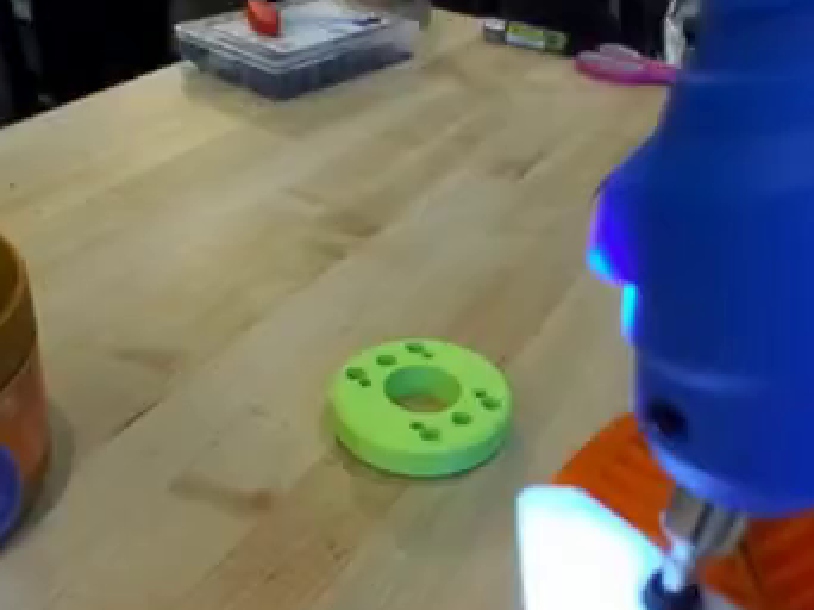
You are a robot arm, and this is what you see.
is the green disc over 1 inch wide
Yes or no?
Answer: yes
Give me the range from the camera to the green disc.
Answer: approx. 17.3 inches
